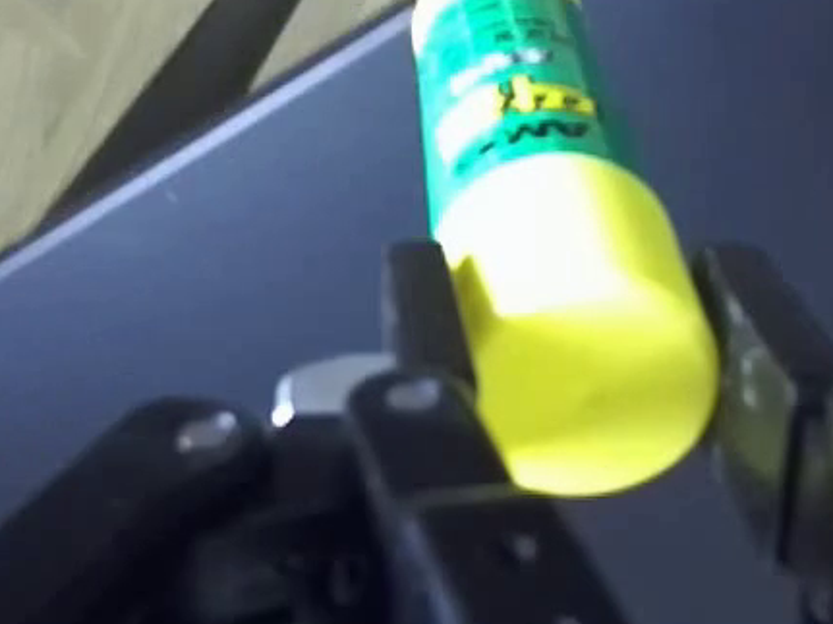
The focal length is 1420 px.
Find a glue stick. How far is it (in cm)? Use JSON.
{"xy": [590, 335], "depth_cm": 15.3}
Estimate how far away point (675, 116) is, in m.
0.332
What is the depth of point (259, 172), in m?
0.353
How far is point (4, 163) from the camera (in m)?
1.225
